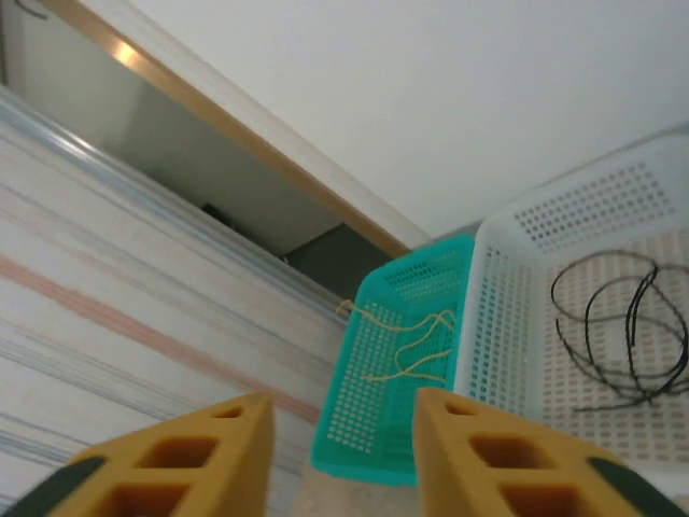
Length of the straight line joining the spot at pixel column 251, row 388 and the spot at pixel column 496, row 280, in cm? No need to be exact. about 55 centimetres
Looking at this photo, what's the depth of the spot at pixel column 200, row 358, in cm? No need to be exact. about 83 centimetres
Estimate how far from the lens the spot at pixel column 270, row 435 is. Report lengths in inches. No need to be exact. about 4 inches
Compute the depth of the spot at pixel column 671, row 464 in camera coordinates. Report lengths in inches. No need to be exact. about 15 inches
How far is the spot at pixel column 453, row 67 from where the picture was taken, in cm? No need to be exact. about 52 centimetres
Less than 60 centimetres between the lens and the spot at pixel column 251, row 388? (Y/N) N
